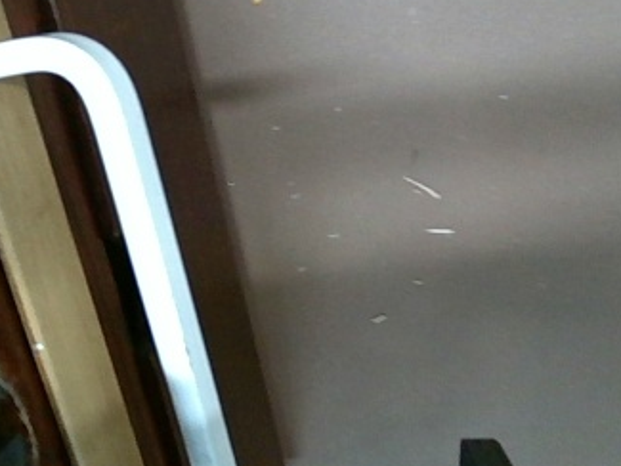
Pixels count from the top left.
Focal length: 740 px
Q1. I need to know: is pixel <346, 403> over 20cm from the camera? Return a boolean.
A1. True

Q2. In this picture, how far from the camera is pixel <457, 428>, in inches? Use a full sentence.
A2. The estimated depth of pixel <457, 428> from the camera is 13.9in.

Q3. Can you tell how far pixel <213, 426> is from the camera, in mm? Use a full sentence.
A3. The distance from the camera to pixel <213, 426> is 183mm.

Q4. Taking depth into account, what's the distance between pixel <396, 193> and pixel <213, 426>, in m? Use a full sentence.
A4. Pixel <213, 426> lies at a distance from pixel <396, 193> of about 0.158m.

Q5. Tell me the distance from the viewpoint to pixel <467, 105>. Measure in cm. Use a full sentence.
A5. Pixel <467, 105> sits 29.7cm from the camera.

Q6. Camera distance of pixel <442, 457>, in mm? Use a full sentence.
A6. In this image, the depth of pixel <442, 457> is roughly 359mm.

